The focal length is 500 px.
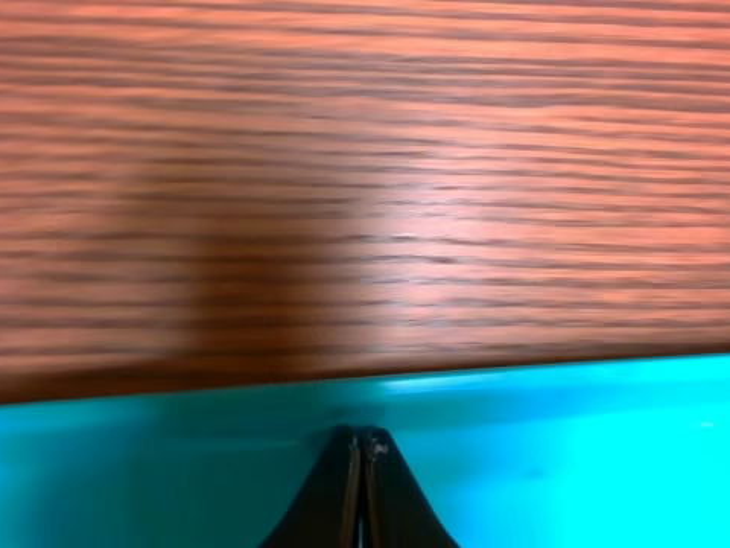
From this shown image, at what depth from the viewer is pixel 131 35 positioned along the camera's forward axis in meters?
0.097

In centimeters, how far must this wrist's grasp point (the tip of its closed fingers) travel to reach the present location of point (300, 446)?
1.4

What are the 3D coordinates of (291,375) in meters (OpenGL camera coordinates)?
(-0.015, -0.021, -0.100)

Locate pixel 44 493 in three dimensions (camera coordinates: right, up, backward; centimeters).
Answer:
(-6.3, -4.3, -9.6)

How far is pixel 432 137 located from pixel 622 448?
8.0 cm

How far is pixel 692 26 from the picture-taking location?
110 millimetres

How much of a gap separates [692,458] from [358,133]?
0.104m

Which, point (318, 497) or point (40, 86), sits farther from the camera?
point (40, 86)

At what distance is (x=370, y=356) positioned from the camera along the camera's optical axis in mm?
102

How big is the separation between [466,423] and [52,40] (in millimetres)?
114

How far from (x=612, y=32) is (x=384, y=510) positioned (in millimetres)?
108

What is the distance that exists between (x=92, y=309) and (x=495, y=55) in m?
0.098

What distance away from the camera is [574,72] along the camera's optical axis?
10.7 cm

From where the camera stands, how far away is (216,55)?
0.099 metres

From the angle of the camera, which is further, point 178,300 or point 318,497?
point 178,300

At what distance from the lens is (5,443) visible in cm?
9.4

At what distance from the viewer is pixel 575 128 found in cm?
10.7

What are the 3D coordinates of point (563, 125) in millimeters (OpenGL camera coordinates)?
(43, 32, -107)

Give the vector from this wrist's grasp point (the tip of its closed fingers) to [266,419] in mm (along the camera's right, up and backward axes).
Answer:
(-19, 4, -6)

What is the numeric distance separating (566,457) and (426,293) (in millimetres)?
48

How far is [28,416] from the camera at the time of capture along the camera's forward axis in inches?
3.72

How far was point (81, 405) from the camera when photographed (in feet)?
0.314

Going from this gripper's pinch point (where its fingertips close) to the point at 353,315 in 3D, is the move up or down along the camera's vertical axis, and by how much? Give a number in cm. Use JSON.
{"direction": "up", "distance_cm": 2.5}

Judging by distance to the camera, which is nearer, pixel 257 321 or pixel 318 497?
pixel 318 497

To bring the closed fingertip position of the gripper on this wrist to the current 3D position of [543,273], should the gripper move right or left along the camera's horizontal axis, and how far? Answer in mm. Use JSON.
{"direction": "right", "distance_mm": 40}
